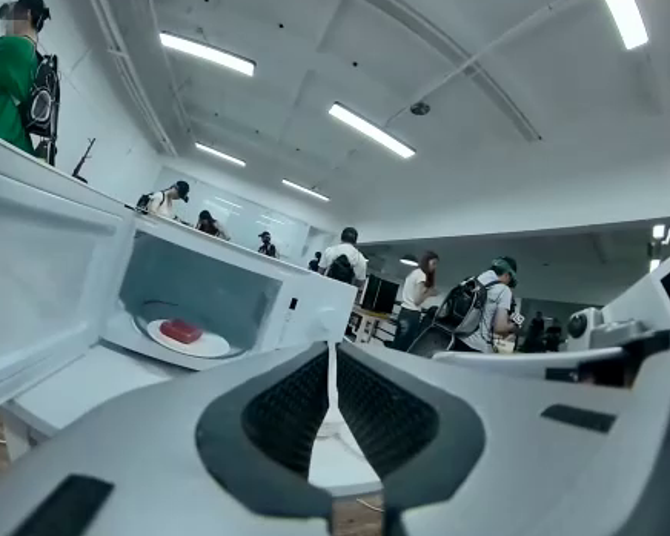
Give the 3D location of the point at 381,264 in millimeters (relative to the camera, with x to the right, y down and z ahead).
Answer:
(1106, -58, 5426)

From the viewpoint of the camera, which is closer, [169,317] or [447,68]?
[169,317]

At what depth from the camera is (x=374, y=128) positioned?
243.5 cm

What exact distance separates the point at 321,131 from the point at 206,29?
2.703 m

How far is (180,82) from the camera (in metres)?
3.022

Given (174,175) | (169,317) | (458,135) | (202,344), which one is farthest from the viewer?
(174,175)

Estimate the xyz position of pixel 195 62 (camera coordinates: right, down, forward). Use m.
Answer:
(-2.463, -3.467, 2.637)

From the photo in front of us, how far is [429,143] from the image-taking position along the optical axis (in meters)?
3.290

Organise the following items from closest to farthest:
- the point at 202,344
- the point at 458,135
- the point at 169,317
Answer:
the point at 202,344
the point at 169,317
the point at 458,135

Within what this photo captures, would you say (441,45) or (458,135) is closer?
(441,45)

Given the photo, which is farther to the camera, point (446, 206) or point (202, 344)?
point (446, 206)

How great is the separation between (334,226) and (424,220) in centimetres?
259.4

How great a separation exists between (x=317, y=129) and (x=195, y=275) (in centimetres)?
440.7

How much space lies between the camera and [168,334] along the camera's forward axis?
35.5 centimetres

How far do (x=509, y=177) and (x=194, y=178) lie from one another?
6.369m

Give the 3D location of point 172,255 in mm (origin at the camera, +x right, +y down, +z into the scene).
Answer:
(-423, -19, 532)

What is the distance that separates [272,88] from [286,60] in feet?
2.428

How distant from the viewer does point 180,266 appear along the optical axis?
0.545 m

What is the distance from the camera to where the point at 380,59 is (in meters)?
2.129

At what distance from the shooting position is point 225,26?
76.11 inches

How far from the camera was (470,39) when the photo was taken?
135.8cm

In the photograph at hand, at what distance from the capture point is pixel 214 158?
16.687 ft

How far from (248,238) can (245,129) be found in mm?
2679
